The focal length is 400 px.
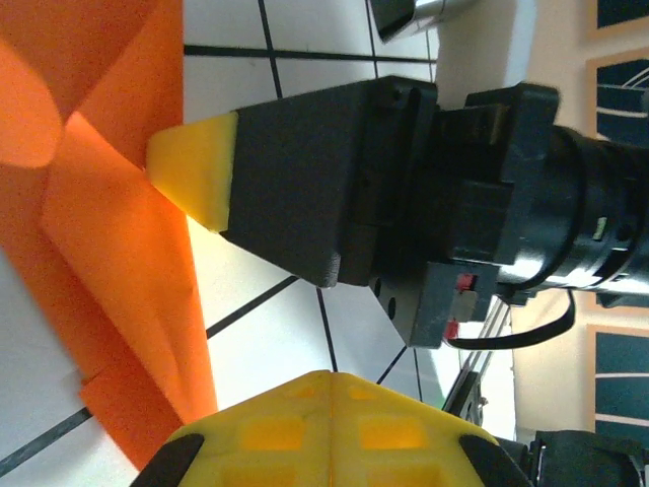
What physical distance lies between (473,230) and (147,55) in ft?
0.37

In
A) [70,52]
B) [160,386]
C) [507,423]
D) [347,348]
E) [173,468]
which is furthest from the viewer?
[507,423]

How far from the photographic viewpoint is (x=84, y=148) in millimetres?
113

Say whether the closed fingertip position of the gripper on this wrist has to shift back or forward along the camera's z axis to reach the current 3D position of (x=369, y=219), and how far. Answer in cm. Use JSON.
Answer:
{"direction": "forward", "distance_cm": 2.3}

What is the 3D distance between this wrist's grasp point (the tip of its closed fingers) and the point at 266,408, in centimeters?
2.4

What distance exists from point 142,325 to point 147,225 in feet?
0.10

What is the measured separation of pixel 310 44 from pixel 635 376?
64.2 cm

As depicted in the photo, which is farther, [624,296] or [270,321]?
[270,321]

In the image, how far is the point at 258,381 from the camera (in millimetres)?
173

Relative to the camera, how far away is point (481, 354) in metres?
0.48

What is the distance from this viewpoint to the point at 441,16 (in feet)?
0.40

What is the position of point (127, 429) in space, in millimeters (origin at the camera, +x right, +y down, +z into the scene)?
(-61, 58, 125)

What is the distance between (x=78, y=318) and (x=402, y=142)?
10.4 cm

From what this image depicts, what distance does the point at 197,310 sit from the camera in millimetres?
146

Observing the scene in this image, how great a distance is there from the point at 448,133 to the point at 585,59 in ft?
1.60

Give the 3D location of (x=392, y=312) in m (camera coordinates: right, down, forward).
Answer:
(0.021, 0.020, 0.118)

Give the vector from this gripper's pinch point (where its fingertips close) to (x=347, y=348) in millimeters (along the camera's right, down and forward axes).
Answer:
(13, 25, 138)

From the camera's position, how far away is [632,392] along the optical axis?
22.46 inches

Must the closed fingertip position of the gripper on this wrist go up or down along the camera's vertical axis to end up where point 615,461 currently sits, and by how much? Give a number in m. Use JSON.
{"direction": "down", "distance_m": 0.121}

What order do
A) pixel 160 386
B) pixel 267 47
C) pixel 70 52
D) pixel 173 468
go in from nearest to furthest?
pixel 173 468 < pixel 70 52 < pixel 160 386 < pixel 267 47

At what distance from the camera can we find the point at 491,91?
0.10 meters

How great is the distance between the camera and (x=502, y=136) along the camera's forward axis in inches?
3.57

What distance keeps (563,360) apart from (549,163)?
0.61m

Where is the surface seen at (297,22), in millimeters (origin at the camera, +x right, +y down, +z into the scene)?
(-12, -107, 191)

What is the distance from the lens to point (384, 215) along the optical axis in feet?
0.38

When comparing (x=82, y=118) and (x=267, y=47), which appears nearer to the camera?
(x=82, y=118)
